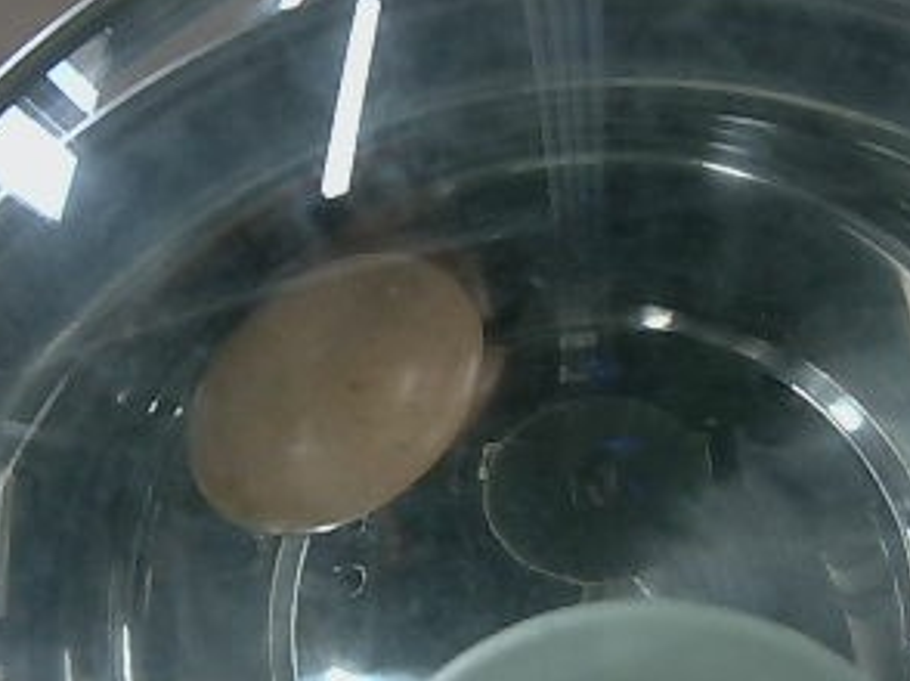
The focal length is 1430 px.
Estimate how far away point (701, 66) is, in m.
0.221
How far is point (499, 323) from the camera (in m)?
0.260
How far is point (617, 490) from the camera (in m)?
0.284
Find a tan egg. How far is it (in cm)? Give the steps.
Pixel: (338, 391)
Edges: (220, 511), (454, 277)
Apparent size = √((454 − 220)² + (511 − 277)²) = 331 px
Actual size ≈ 5.9 cm
Depth = focal length × actual size / apparent size = 1430 × 5.9 / 331 = 25.5 cm
